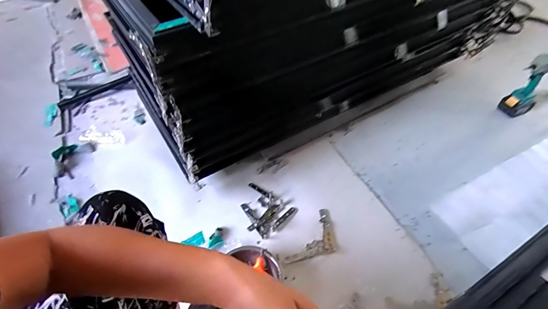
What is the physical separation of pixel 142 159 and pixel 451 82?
137.1 cm

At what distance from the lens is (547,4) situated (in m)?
1.987

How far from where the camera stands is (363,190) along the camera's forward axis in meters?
1.091

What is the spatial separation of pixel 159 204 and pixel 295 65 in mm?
632

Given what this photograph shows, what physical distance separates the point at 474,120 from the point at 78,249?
1437 mm

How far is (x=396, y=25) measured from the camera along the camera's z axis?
1.024 metres

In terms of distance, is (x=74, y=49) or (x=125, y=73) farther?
(x=74, y=49)

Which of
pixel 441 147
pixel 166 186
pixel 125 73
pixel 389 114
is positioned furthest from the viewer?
pixel 125 73

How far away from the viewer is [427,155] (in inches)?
47.26

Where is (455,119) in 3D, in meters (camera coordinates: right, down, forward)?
(0.749, -0.144, 1.310)

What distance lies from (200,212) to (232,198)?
0.116 meters

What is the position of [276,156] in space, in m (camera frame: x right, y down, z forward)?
(0.008, 0.008, 1.164)

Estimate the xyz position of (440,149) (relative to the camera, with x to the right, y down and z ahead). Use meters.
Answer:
(0.634, -0.019, 1.214)

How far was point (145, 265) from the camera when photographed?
0.335m

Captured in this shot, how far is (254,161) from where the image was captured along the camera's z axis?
3.717 ft

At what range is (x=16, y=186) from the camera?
3.665 feet

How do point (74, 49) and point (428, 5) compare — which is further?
point (74, 49)

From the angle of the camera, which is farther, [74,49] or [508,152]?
[74,49]

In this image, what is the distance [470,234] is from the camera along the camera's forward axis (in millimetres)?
986

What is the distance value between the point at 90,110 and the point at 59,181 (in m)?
0.404

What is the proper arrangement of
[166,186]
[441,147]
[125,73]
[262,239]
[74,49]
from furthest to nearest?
[74,49] → [125,73] → [441,147] → [166,186] → [262,239]

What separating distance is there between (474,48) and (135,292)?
1.711 metres

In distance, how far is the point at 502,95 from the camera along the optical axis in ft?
4.560
